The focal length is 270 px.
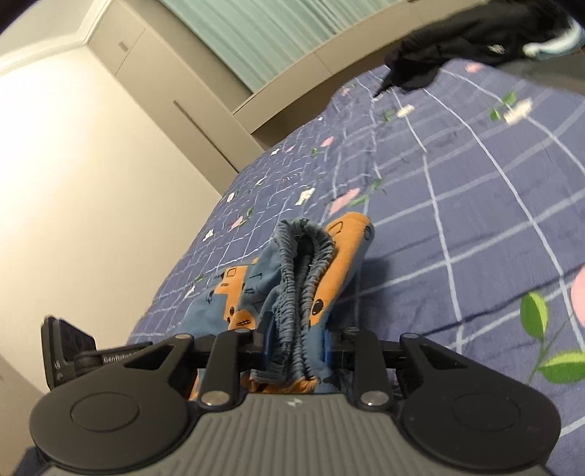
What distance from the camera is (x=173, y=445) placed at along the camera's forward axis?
4.0 cm

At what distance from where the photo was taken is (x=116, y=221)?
1350 millimetres

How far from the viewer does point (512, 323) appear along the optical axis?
0.321 ft

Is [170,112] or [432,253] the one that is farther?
[170,112]

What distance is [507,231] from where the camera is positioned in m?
0.131

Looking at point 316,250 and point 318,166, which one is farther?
point 318,166

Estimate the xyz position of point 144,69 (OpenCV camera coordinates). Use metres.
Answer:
(-1.140, -1.392, 1.448)

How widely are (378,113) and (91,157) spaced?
1.691 m

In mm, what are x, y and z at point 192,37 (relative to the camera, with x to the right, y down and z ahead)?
(-856, -1791, 1583)

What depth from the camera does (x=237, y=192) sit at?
3.076 ft

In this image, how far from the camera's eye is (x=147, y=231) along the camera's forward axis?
150.5 cm

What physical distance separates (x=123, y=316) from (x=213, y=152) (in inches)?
51.36

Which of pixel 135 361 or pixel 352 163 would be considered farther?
pixel 352 163

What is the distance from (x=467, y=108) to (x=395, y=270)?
0.276 meters

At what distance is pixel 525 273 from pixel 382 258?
4.20 inches

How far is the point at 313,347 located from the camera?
0.388 ft

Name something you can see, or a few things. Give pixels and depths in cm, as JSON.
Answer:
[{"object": "pants", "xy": [311, 271], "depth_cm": 14.2}, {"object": "wall", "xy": [91, 154], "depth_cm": 127.8}, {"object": "bedspread", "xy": [475, 190], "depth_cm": 17.6}]

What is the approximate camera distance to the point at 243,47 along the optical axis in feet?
5.522
